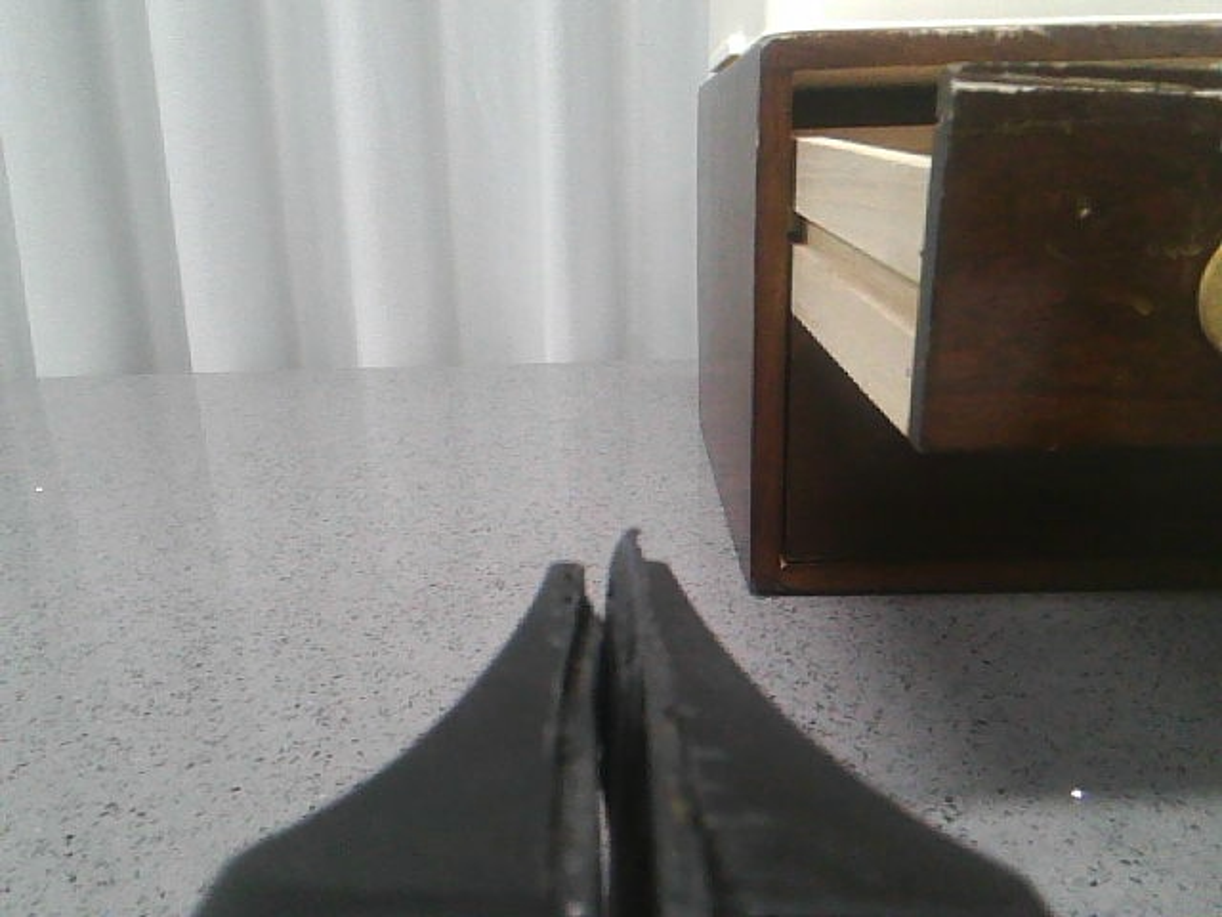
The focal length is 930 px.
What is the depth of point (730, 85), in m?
0.396
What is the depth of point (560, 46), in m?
0.717
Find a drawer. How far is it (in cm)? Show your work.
Location: (1007, 262)
Opposite edges: (1005, 65), (1008, 447)
Apparent size = sqrt((1008 - 1005)^2 + (447 - 65)^2) = 382 px
True size ≈ 7.7 cm
Depth = focal length * true size / apparent size = 930 * 7.7 / 382 = 18.7 cm
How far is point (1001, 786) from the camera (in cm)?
26.1
